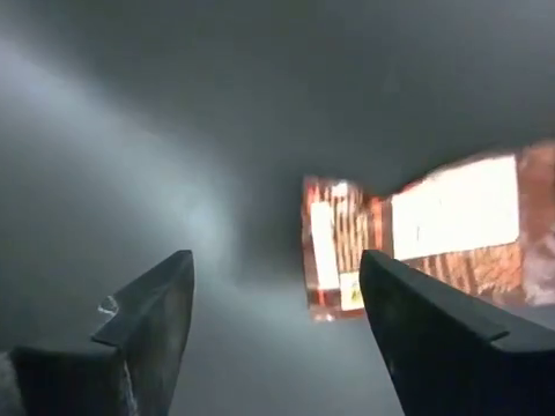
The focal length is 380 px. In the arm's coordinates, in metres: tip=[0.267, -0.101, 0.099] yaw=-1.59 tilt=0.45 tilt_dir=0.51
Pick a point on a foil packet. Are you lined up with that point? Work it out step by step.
Foil packet: at (426, 236)
Where the gripper would land: (310, 247)
Error right in the image: about 0.056 m
Error up in the image: about 0.006 m
Image right, in the arm's axes = (cos(yaw), sin(yaw)) = (cos(-1.59), sin(-1.59)) = (-0.019, -1.000)
Image up, in the arm's axes = (-sin(yaw), cos(yaw)) = (1.000, -0.019)
Move = error right * image right + error up * image up = 0.056 * (-0.019, -1.000) + 0.006 * (1.000, -0.019) = (0.005, -0.056) m
New position = tip + move = (0.267, -0.101) + (0.005, -0.056) = (0.272, -0.157) m
Distance to move = sqrt(0.005^2 + (-0.056)^2) = 0.056 m
Lined up (within 0.02 m)? 0.056 >= 0.02, so no
